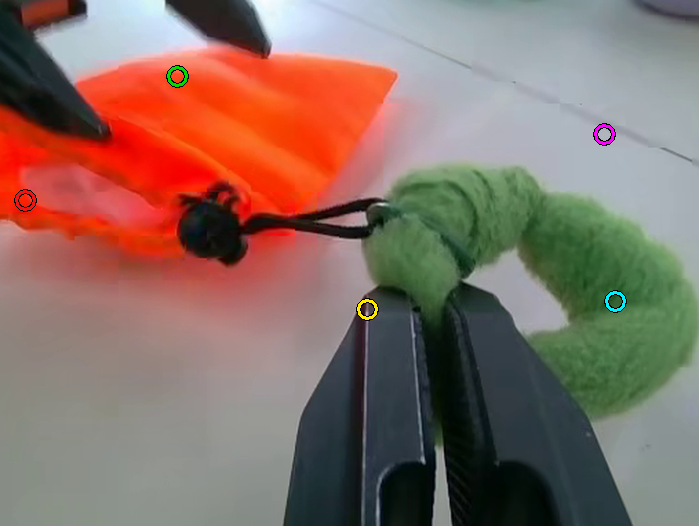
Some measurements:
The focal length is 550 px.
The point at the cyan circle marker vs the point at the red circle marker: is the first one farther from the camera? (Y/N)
N
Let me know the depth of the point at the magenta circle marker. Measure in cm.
Roughly 26.8 centimeters
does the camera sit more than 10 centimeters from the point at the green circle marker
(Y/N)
Y
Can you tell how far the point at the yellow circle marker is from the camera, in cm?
Roughly 7.9 centimeters
